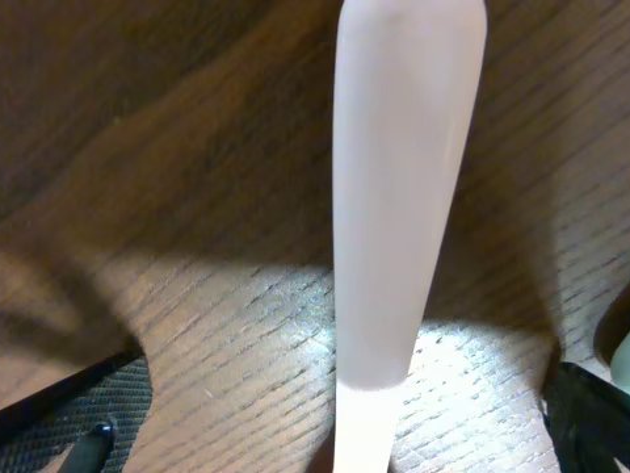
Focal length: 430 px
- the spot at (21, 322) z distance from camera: 96 mm
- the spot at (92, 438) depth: 87 mm
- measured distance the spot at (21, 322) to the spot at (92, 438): 30 mm
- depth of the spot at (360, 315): 83 mm
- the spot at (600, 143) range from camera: 71 mm
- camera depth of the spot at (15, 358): 100 mm
